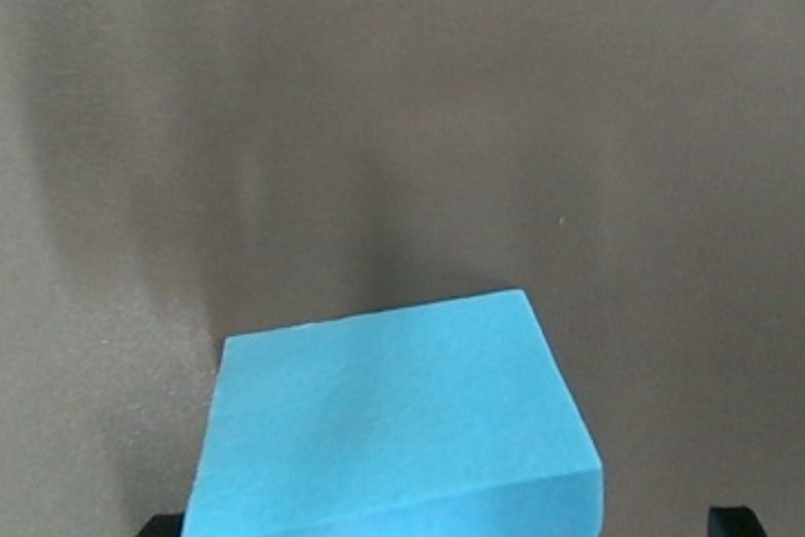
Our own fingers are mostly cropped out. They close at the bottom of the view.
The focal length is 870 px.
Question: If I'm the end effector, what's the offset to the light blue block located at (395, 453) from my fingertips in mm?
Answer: left by 6 / up by 29 / back by 36

